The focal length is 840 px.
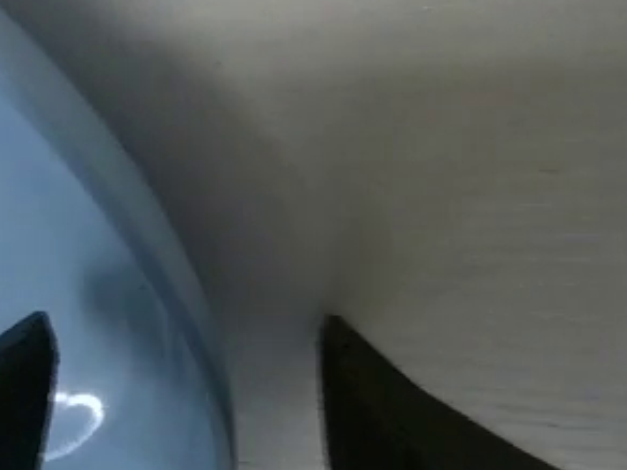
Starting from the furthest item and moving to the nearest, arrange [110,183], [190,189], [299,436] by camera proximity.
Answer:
[299,436] > [190,189] > [110,183]

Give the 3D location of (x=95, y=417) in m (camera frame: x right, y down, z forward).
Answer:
(-0.046, 0.038, 0.172)

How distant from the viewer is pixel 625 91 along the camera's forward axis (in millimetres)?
110

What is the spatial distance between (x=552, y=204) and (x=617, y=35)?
26 mm

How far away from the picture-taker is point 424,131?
0.121 metres

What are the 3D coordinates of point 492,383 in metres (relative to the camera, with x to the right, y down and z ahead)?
(0.030, 0.025, 0.148)

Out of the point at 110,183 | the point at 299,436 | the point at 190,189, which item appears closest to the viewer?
the point at 110,183

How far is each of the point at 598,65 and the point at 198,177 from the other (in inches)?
2.41

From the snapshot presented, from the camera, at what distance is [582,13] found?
0.105 metres

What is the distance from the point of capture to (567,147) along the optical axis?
0.117 metres

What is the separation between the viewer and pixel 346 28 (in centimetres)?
11.4

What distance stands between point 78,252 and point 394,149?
6.0cm

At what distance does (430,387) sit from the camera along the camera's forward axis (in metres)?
0.152

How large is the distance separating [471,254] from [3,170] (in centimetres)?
7.8

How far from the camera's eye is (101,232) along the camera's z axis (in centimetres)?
14.2

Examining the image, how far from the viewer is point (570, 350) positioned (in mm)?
139

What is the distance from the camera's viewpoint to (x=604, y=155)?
4.59 inches

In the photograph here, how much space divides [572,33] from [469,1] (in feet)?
0.043

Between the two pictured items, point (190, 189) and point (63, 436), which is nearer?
point (190, 189)

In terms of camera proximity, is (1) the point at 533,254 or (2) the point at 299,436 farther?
(2) the point at 299,436

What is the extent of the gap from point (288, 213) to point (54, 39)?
0.149ft

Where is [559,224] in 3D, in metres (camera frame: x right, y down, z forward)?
(0.035, -0.002, 0.125)
